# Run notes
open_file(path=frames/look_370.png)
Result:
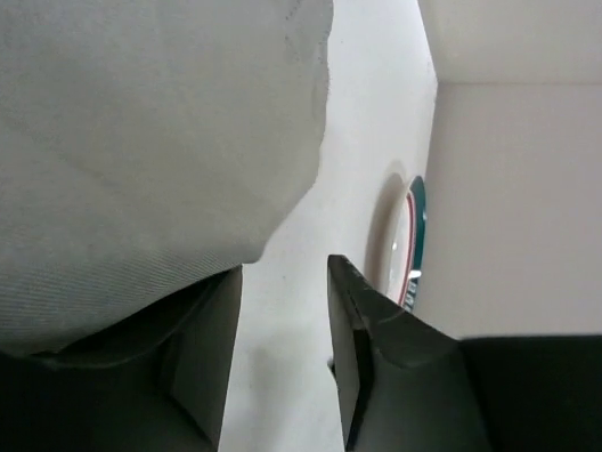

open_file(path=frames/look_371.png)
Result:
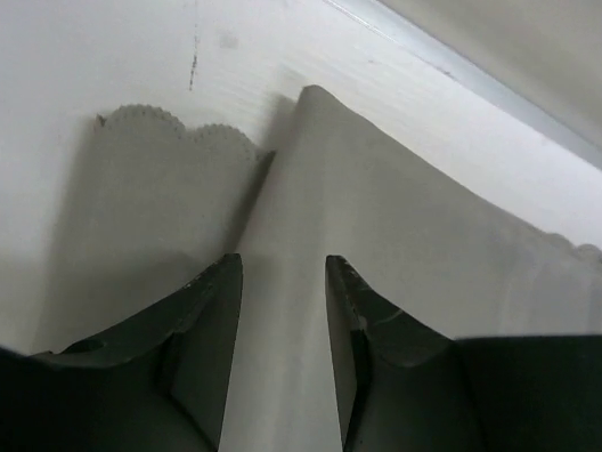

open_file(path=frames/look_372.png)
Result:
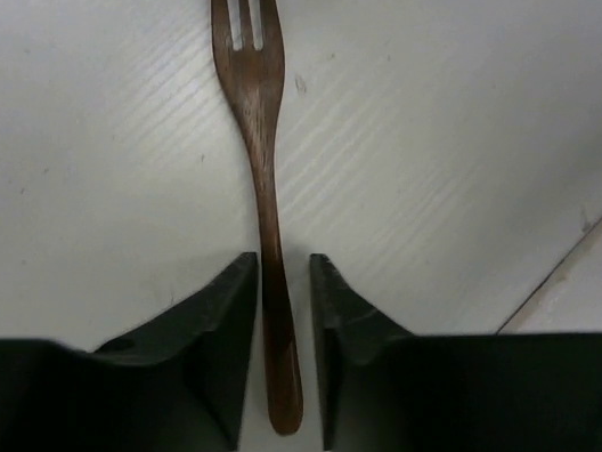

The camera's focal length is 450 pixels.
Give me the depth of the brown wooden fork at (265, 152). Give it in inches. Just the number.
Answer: 5.8
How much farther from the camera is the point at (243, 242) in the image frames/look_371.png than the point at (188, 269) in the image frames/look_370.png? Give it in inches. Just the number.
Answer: 1.1
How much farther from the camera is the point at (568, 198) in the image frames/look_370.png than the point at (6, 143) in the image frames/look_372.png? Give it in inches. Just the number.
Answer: 20.1
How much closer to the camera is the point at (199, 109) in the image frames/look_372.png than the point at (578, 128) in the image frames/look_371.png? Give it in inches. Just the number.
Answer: 5.4
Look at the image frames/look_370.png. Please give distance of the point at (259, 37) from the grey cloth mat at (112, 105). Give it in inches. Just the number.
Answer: 3.4
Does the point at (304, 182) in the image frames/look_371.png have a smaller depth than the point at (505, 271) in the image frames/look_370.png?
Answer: Yes.
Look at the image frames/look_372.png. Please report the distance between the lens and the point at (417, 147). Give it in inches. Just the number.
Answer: 6.3
